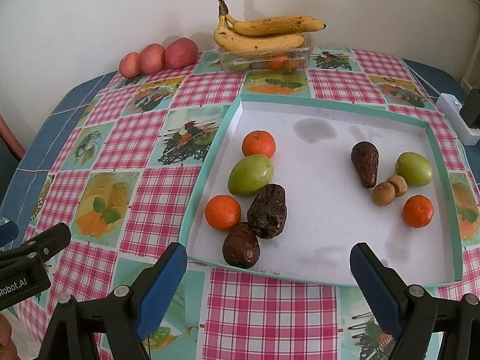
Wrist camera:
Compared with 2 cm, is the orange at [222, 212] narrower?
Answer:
No
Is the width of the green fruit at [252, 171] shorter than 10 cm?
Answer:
Yes
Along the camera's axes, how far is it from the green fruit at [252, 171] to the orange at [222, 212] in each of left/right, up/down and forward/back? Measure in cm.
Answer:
left: 2.8 / down: 4.0 / back: 1.6
